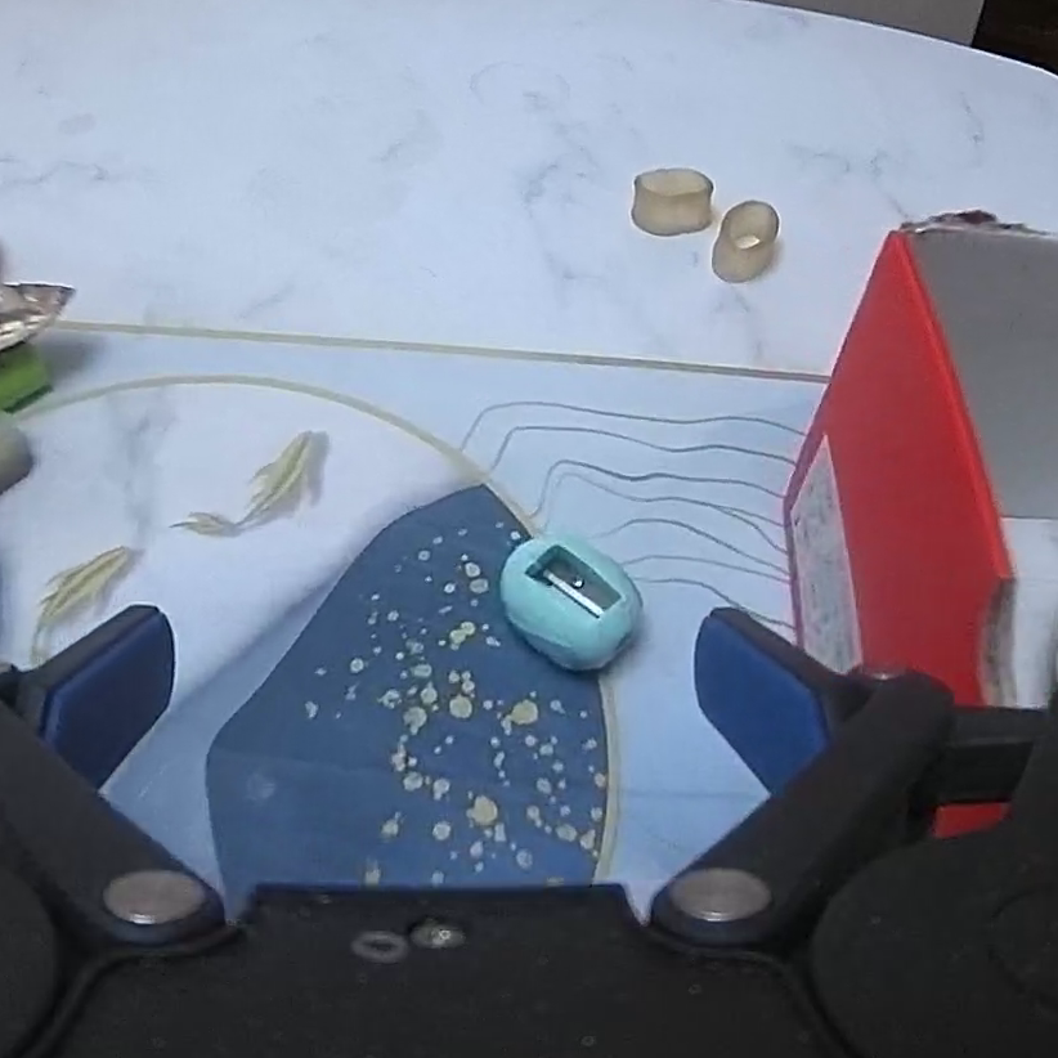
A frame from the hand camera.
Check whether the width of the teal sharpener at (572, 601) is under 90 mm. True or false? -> True
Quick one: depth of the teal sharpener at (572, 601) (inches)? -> 9.5 in
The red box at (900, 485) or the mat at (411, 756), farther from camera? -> The mat
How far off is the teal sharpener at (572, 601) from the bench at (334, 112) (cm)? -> 27.0 cm
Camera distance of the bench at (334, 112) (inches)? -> 16.6 in
